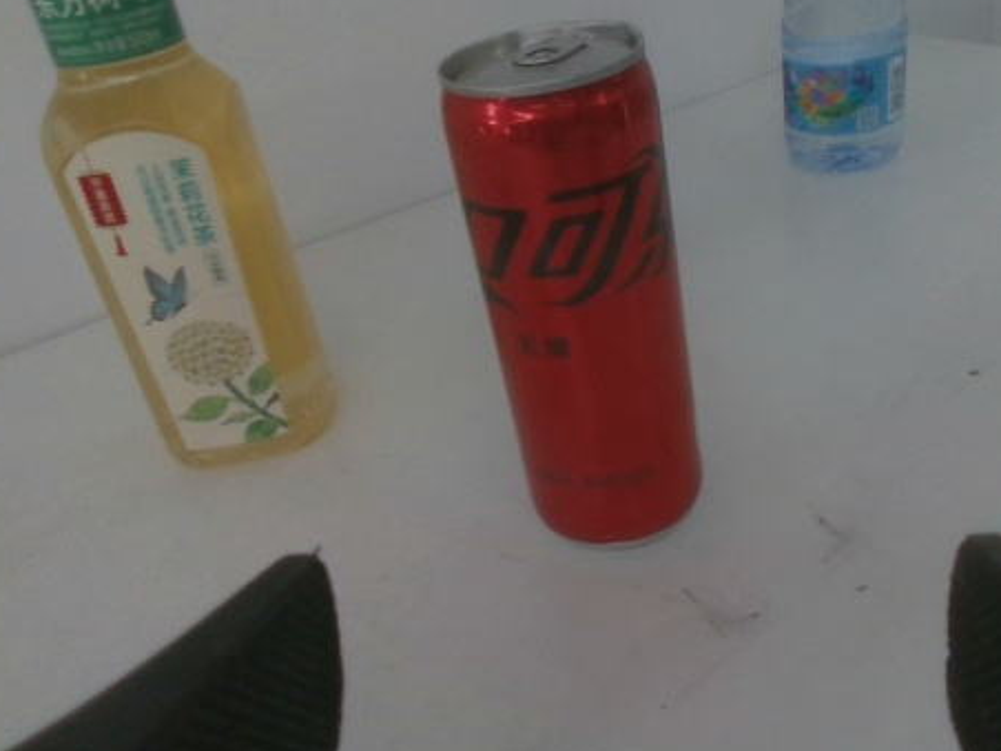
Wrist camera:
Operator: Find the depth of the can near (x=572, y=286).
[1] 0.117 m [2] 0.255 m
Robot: [2]
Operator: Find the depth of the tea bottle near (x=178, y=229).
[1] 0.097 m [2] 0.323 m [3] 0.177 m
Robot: [2]
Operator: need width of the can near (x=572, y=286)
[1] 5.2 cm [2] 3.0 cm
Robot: [1]
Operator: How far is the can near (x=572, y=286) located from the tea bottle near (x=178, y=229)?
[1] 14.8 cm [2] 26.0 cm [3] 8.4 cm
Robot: [1]
